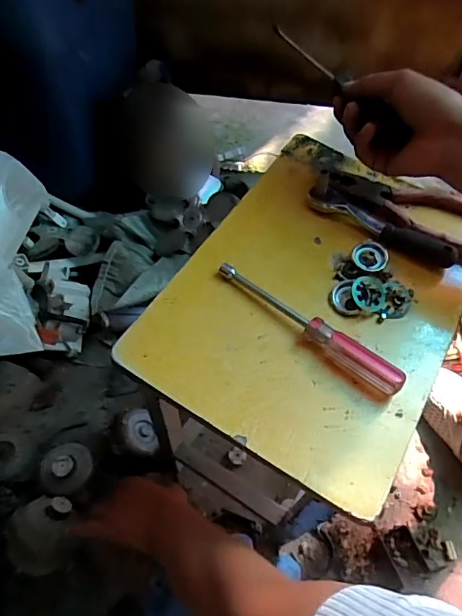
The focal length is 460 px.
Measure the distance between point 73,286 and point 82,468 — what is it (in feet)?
0.981

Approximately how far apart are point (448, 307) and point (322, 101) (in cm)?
79.9

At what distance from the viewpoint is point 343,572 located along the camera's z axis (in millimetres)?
670

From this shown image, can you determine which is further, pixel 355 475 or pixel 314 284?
pixel 314 284

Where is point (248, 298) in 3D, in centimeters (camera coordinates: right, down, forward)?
(1.5, -0.9, 40.5)

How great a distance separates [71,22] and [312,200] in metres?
0.520

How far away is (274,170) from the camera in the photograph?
0.482m

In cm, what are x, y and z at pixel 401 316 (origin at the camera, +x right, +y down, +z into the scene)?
(15.0, 0.8, 40.3)

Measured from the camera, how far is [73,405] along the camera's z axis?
2.632ft

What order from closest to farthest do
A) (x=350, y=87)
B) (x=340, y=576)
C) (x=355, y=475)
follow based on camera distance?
(x=355, y=475)
(x=350, y=87)
(x=340, y=576)

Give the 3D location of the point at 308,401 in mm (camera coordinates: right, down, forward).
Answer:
(60, 73, 356)

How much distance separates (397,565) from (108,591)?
1.394 feet

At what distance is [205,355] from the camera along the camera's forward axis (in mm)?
375

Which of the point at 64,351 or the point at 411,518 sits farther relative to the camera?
the point at 64,351

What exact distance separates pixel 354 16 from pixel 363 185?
586mm

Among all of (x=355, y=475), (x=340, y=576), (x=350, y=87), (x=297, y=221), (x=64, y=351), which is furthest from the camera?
(x=64, y=351)

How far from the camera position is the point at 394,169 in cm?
41.4

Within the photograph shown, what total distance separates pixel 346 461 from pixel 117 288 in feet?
1.976

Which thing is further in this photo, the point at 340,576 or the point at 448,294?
the point at 340,576

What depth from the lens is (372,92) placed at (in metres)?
0.396

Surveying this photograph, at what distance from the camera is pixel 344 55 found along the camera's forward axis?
94.7 cm

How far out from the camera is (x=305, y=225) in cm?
45.4

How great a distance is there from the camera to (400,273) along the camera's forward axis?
42.8 centimetres
